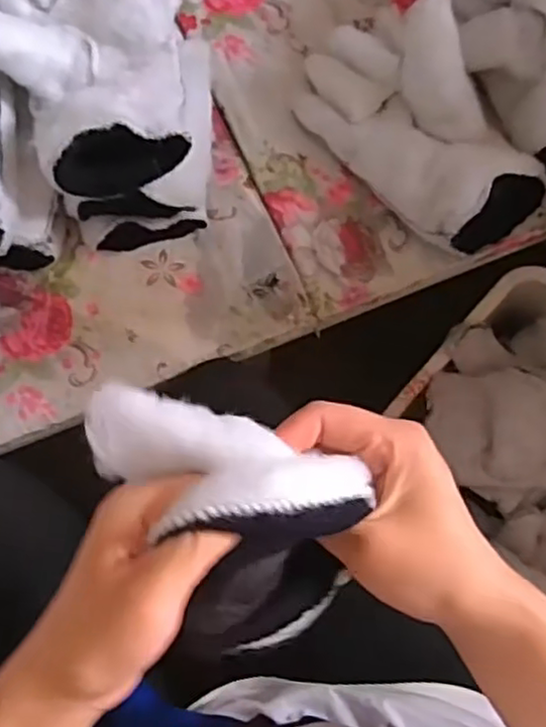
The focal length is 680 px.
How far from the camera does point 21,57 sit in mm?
503

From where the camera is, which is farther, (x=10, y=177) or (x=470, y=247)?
(x=470, y=247)

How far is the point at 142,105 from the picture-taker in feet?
1.610

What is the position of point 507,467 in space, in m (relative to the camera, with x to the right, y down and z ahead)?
(0.209, 0.096, 0.627)

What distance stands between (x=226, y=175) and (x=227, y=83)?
3.84 inches

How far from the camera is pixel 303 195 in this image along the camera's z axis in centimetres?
64.1

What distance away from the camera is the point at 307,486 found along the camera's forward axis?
0.858ft

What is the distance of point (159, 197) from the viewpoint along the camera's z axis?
0.549m

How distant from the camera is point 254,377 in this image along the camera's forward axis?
847 mm

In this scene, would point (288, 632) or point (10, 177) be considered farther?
point (10, 177)

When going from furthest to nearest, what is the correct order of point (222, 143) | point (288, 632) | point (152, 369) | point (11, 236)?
point (222, 143) → point (152, 369) → point (11, 236) → point (288, 632)

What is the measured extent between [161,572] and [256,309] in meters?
0.390

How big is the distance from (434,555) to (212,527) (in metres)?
0.095

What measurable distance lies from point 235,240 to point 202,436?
1.249ft

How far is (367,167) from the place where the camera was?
2.023 feet

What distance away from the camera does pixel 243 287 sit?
2.004 feet

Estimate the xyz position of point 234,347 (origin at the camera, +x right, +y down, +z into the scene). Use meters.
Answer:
(-0.035, -0.013, 0.588)

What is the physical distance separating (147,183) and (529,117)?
1.103 ft

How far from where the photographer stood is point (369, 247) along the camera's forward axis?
62.9cm

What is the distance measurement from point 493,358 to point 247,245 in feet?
0.878

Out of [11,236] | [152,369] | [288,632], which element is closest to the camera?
[288,632]

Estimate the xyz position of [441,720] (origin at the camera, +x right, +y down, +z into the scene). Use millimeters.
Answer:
(109, 234, 439)

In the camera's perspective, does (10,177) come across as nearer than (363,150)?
Yes
